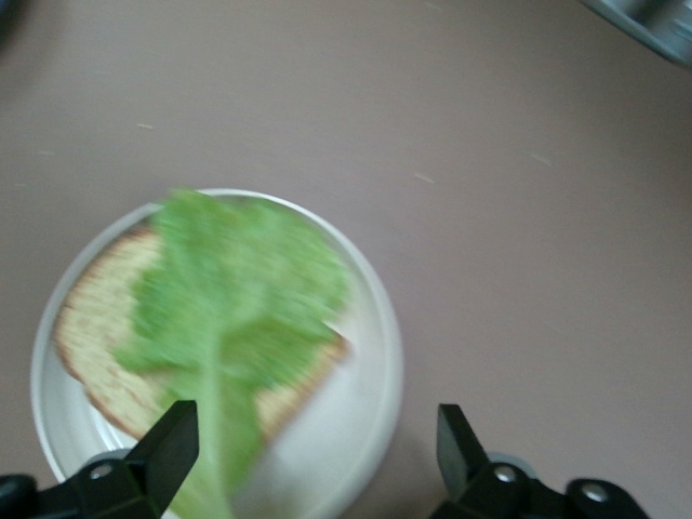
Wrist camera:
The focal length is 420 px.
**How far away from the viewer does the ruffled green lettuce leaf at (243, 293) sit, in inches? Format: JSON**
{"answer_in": 8.7}

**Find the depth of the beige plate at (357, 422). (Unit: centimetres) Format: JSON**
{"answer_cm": 23.9}

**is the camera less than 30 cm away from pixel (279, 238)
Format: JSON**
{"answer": true}

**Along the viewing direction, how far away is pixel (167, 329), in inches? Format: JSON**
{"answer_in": 8.5}

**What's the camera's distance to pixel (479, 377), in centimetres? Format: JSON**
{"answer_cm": 26.0}

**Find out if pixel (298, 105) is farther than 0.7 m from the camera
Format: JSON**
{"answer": false}

